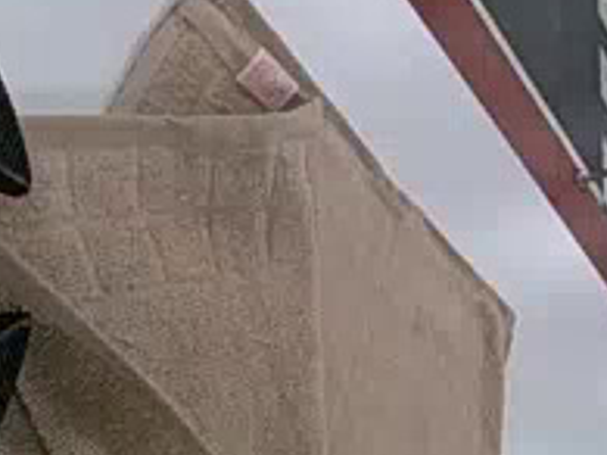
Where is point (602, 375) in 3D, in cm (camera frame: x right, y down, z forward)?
(27.8, 13.9, 64.0)

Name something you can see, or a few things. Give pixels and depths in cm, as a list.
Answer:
- little pale tag [266, 79]: 34.7 cm

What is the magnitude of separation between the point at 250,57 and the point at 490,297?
0.259m

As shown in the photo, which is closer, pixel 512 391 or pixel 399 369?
pixel 399 369

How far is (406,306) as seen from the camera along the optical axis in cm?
40.6

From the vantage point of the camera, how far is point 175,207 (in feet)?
0.938

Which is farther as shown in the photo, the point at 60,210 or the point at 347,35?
the point at 347,35

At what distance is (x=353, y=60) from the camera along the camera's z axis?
1.463 feet

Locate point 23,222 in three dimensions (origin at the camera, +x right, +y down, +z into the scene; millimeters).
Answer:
(-100, -2, 234)

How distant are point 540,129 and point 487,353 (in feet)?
10.492

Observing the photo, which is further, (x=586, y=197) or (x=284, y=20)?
(x=586, y=197)

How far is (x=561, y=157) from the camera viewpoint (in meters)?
3.556

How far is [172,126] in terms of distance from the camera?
0.287 metres

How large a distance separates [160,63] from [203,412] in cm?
15.4

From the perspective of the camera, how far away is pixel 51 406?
226 millimetres

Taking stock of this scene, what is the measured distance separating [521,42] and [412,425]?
353.3cm

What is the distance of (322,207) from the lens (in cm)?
36.4

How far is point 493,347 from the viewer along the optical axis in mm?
479
